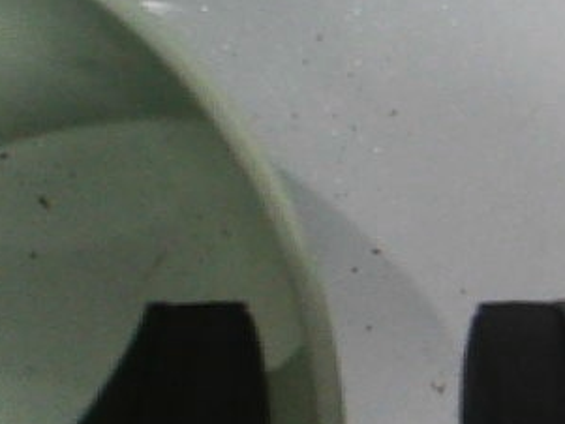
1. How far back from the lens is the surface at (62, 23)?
Around 158 millimetres.
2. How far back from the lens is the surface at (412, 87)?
Around 162 millimetres.
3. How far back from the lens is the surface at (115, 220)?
Around 171 millimetres.
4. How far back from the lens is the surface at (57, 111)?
Around 168 millimetres.
